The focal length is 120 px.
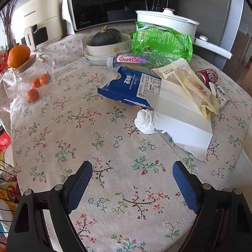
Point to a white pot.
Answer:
[165, 19]

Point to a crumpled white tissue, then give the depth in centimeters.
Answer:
(146, 121), 19.9 centimeters

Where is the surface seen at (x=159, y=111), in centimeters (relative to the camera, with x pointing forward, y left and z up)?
(19.3, -5.7, 2.5)

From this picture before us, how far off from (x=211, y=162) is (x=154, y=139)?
0.124 meters

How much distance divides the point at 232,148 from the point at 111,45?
0.415 metres

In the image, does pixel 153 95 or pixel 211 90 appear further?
pixel 211 90

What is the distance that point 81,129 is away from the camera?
0.745 feet

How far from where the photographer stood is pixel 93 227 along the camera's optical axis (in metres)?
0.129

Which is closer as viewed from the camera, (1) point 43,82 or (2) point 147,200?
(2) point 147,200

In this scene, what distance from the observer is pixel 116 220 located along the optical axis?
137 millimetres

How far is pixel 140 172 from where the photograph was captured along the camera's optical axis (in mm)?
178

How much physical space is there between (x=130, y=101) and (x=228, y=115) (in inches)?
10.63

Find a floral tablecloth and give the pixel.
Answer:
[102, 147]

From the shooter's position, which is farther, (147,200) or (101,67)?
(101,67)

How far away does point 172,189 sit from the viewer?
160 millimetres

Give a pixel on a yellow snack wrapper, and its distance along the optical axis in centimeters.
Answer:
[191, 83], 21.2 centimeters

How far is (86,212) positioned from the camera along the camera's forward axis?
144 mm

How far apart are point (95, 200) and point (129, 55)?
1.084ft

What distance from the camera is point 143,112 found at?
19.8 cm

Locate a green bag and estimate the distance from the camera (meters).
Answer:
[160, 44], 0.280 meters

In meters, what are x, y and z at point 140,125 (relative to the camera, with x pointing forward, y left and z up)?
(0.204, -0.024, 0.002)

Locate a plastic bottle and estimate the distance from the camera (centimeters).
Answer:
(129, 59), 27.3 centimeters

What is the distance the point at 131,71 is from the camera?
23.5 cm
